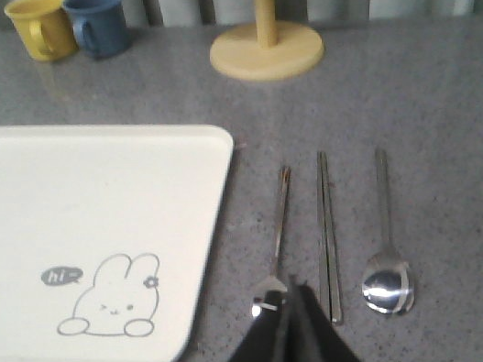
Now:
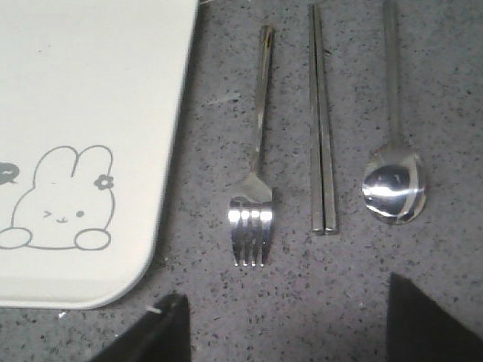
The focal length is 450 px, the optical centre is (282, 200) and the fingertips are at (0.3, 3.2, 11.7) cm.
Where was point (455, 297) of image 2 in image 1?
out of view
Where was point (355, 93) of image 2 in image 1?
[354, 215]
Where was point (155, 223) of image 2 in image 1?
[192, 313]
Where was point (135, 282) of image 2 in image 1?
out of view
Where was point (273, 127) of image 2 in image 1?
[289, 240]
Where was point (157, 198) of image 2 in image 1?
[194, 294]
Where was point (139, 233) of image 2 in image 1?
[178, 322]
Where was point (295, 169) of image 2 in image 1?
[307, 272]
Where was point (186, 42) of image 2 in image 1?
[222, 177]
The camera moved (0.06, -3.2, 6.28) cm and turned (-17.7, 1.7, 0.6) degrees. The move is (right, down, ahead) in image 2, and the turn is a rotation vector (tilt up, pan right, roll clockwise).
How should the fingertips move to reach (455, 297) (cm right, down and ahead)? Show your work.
Same point in image 1: out of view, so can't triangulate
Depth ≈ 23.5 cm
Right of the camera = (x − centre x) × depth / focal length = (455 − 282) × 23.5 / 450 = 9.0 cm
Down from the camera = (y − centre y) × depth / focal length = (297 − 200) × 23.5 / 450 = 5.1 cm
From the fingertips = (right, down, depth) − fingertips = (9.0, 5.1, 23.5) − (0.3, 3.2, 11.7) = (8.7, 1.9, 11.8) cm
Between the fingers? no
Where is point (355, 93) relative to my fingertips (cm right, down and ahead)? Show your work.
Same point in image 1: (354, 215)
Lens distortion: small
Corrected for the turn = (354, 215) rotated by (17.7, -1.7, -0.6) degrees = (342, 72)
Shift in y = 72 − 93 = -21 px
Pixels from centre = 72 − 200 = -128 px
Depth = (focal length × move down − pixels from centre × move ahead) / shift = (450 × (-3.2) − (-128) × 6.28) / (-21) = (-1440 − (-803.84)) / (-21) = -636.16 / (-21) = 30.3 cm
Right of the camera = (x − centre x) × depth / focal length = (355 − 282) × 30.3 / 450 = 4.9 cm
Down from the camera = (y − centre y) × depth / focal length = (93 − 200) × 30.3 / 450 = -7.2 cm
From the fingertips = (right, down, depth) − fingertips = (4.9, -7.2, 30.3) − (0.3, 3.2, 11.7) = (4.6, -10.4, 18.6) cm
Between the fingers? no
